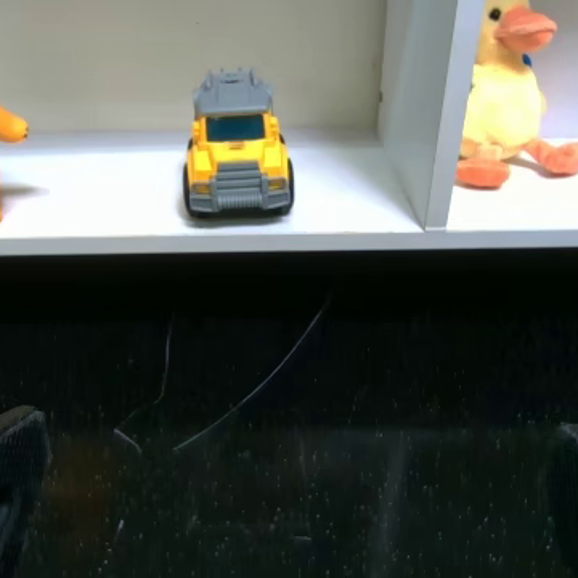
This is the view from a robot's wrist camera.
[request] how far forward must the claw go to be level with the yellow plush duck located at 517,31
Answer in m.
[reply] 0.295 m
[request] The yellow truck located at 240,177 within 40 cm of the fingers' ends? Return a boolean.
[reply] true
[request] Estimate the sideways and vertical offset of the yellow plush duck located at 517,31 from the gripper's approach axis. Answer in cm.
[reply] right by 13.4 cm, up by 7.5 cm
